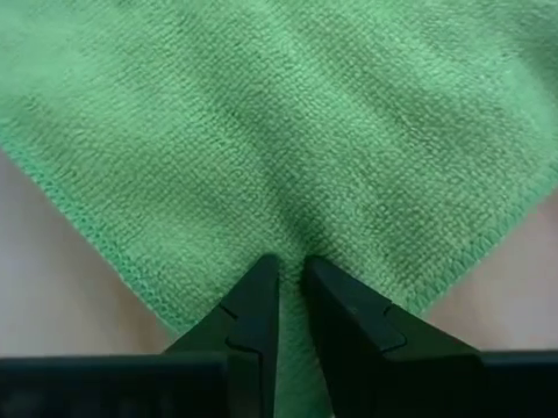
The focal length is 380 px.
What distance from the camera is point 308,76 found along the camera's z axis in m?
0.105

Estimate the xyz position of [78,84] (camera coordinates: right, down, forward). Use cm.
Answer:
(-5.7, -3.5, 10.4)

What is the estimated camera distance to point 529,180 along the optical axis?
0.101 m

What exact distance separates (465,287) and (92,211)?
0.101 m

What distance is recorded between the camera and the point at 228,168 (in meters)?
0.103

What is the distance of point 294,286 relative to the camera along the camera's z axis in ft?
0.329

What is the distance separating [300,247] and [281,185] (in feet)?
0.057

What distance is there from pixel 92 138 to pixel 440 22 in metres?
0.102

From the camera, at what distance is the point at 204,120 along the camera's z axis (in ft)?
0.344

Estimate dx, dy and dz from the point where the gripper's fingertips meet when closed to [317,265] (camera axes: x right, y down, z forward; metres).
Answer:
(0.003, -0.004, -0.012)

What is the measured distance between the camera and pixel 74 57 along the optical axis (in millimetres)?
106

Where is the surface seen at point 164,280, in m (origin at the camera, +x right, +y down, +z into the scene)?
(-0.030, 0.018, 0.097)

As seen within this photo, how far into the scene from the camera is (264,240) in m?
0.101

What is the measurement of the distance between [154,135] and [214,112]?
0.018 meters

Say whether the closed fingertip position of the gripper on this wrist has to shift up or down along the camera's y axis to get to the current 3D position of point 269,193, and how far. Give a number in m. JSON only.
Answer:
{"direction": "up", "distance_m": 0.023}

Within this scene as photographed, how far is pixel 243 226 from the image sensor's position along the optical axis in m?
0.102

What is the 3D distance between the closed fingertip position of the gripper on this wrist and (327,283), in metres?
0.023

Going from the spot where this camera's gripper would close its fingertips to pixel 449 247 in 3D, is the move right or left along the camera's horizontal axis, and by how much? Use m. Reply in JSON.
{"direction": "right", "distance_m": 0.037}

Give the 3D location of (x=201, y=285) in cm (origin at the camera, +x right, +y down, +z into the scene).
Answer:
(-2.0, 2.0, 9.8)

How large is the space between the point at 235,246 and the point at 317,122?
4.0 cm

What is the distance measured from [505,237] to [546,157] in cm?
2.4

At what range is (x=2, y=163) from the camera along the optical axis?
99 mm
